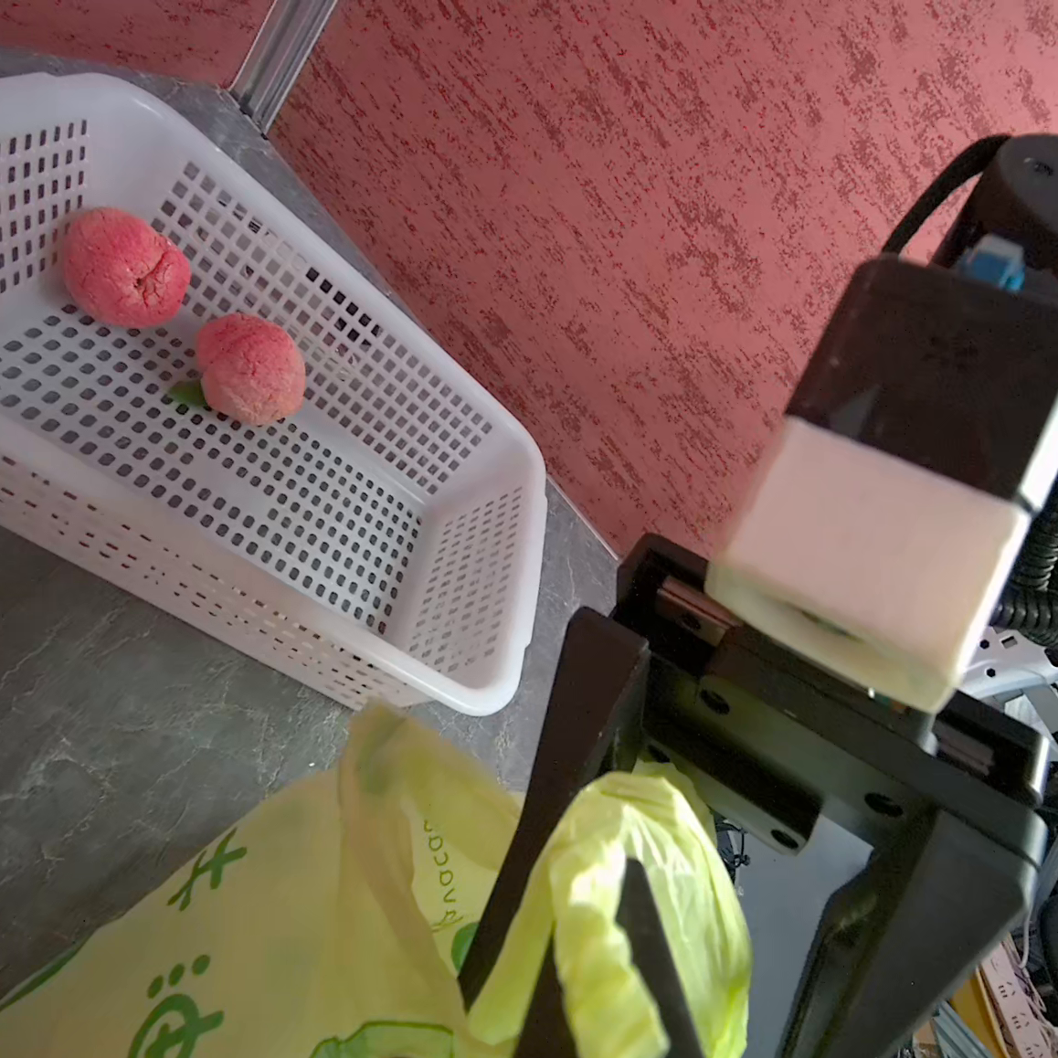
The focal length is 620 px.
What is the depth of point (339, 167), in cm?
70.8
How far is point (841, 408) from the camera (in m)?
0.076
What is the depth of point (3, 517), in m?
0.291
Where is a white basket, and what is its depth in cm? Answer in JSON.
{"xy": [341, 538], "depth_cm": 44.6}
